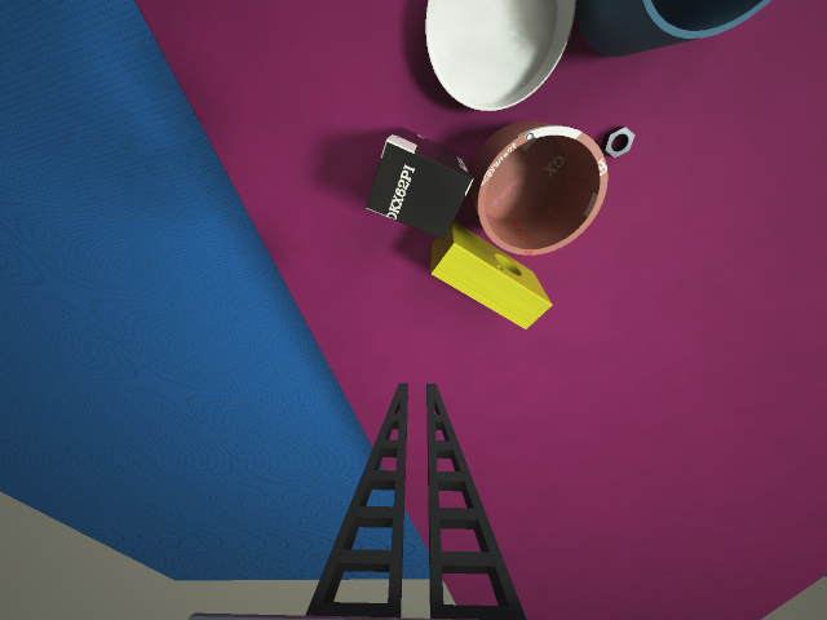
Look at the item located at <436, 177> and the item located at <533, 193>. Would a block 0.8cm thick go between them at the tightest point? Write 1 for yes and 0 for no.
1
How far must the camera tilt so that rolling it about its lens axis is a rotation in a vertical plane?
55 deg
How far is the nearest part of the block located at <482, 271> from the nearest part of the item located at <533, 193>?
1.8cm
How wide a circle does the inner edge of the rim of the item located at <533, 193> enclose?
7.8cm
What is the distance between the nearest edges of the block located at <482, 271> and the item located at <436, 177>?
2.0cm
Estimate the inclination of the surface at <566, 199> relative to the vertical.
0 deg
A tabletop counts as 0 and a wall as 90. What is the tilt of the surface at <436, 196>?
0 deg
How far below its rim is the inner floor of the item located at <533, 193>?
6.4cm
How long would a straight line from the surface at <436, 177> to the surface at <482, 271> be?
10.0cm
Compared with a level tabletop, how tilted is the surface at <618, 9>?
90 deg
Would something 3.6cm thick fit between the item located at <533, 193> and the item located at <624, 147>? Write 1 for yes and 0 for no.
0
